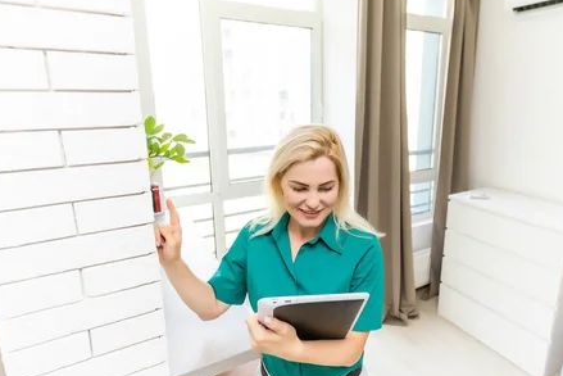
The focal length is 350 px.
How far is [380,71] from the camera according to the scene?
6.66 ft

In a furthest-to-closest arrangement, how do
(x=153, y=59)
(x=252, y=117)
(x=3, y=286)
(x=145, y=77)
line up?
(x=252, y=117), (x=153, y=59), (x=145, y=77), (x=3, y=286)

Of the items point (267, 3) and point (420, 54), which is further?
point (420, 54)

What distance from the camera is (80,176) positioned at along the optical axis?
542mm

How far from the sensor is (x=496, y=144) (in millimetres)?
2375

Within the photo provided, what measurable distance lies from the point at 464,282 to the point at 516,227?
0.56 meters

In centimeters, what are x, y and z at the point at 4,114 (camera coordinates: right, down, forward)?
(-36, -10, 49)

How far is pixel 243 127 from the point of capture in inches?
87.9

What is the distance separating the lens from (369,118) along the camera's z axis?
2102mm

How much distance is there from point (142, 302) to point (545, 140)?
2.45 m

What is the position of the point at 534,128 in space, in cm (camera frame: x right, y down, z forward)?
(166, -39, 212)

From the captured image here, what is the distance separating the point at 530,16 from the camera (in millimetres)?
2019

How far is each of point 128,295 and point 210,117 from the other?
161 centimetres

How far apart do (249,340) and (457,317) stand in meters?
1.99

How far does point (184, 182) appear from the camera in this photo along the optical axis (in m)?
2.17

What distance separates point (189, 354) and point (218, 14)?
1746 millimetres

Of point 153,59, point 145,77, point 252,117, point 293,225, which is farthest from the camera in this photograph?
point 252,117

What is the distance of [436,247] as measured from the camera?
8.66 ft

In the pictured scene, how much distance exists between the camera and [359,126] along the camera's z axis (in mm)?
2082

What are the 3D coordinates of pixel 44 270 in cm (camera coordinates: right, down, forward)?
(-35, 12, 56)

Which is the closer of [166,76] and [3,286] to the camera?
[3,286]

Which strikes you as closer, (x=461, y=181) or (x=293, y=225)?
(x=293, y=225)

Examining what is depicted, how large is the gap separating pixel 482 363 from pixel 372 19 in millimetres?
2151
